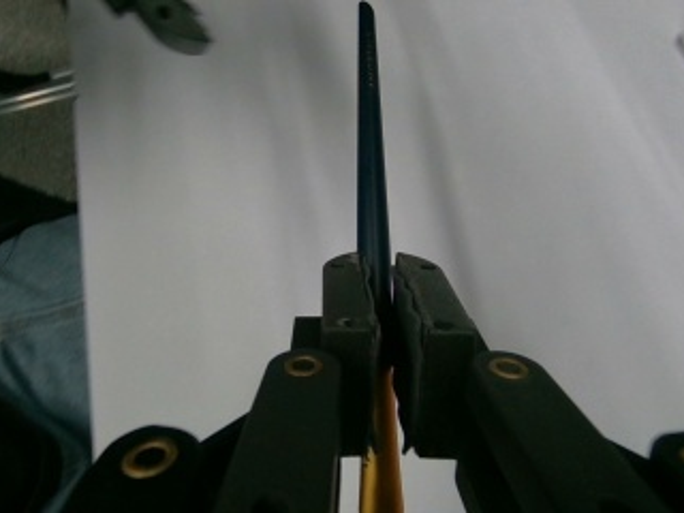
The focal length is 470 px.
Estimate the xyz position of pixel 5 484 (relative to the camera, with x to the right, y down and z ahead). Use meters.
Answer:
(-0.195, 0.132, 0.263)

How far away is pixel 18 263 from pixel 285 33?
234 millimetres

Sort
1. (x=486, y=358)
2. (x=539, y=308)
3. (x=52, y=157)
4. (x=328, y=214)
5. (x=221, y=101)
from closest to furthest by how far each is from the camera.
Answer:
(x=486, y=358)
(x=539, y=308)
(x=328, y=214)
(x=221, y=101)
(x=52, y=157)

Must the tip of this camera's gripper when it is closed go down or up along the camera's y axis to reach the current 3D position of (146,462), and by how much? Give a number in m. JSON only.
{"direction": "down", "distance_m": 0.017}

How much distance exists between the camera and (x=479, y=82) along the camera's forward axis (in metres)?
0.23

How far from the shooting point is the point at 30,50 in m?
1.00

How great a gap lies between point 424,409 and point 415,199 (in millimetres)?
152

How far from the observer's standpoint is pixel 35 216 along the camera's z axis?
0.34 metres

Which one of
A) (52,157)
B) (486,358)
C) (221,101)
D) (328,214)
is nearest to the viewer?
(486,358)

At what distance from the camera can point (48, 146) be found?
94.1 cm

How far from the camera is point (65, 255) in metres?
0.31

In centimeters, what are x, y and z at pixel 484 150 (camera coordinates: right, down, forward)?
(6.7, -5.0, 22.1)

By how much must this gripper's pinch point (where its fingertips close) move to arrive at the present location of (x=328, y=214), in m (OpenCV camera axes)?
(-0.013, -0.026, 0.104)

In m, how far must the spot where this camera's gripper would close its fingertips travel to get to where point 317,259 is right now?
0.10

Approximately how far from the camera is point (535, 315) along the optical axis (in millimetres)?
193

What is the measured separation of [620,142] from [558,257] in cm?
6.6

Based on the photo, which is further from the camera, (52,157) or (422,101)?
(52,157)

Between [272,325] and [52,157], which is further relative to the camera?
[52,157]

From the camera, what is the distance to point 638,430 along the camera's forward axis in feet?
0.57

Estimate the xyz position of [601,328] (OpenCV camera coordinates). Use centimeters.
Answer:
(10.5, 2.9, 18.9)

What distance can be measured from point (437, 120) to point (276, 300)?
0.384ft

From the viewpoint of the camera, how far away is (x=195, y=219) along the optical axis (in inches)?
8.73

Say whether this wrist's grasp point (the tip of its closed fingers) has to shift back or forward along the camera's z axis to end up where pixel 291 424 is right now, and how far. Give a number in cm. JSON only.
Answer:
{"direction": "back", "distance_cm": 5.7}

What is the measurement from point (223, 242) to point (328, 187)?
0.06 m

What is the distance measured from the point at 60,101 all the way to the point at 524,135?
1.06 meters

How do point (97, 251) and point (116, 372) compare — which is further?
point (97, 251)

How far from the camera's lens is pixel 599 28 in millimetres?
240
